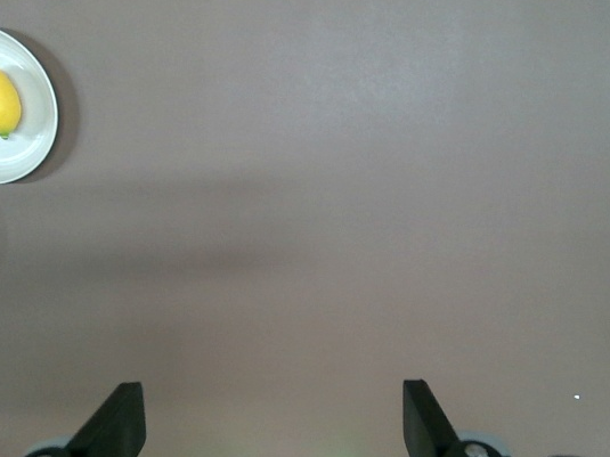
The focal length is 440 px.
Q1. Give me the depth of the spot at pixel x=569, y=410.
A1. 70.6 cm.

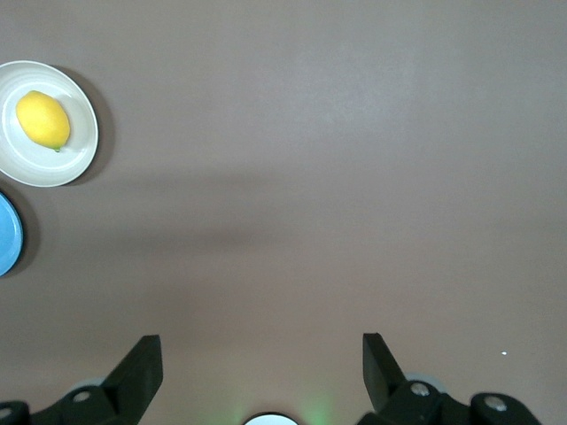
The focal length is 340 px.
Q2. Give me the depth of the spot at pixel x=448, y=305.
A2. 66.2 cm.

